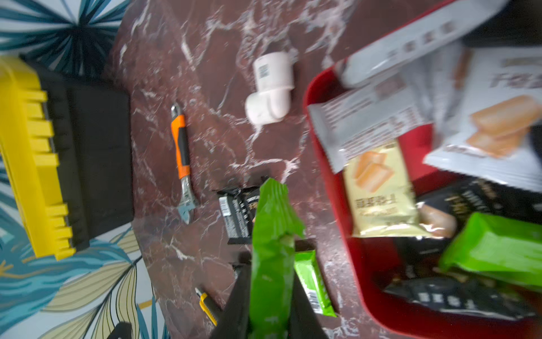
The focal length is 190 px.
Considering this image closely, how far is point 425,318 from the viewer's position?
137 mm

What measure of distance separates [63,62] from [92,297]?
54.9 centimetres

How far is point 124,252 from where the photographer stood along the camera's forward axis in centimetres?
58.6

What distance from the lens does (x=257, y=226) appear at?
6.4 centimetres

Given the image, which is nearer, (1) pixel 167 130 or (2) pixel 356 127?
(2) pixel 356 127

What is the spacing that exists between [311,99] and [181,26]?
0.259m

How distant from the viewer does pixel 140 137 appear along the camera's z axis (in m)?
0.422

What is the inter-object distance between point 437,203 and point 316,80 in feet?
0.408

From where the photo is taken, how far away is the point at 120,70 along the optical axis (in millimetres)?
416

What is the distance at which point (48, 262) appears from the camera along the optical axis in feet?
1.494

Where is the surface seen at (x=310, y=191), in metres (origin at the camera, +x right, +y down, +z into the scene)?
(0.051, 0.027, 0.219)

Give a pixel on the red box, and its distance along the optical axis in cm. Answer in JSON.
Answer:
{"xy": [361, 277], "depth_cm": 15.5}

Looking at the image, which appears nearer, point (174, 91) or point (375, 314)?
point (375, 314)

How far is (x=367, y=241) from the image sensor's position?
187 millimetres

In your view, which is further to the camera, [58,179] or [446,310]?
[58,179]

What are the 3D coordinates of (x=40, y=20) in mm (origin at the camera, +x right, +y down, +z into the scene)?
(-408, -245, 342)

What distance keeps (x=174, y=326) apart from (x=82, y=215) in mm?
362

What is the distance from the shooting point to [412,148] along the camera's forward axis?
0.156 meters
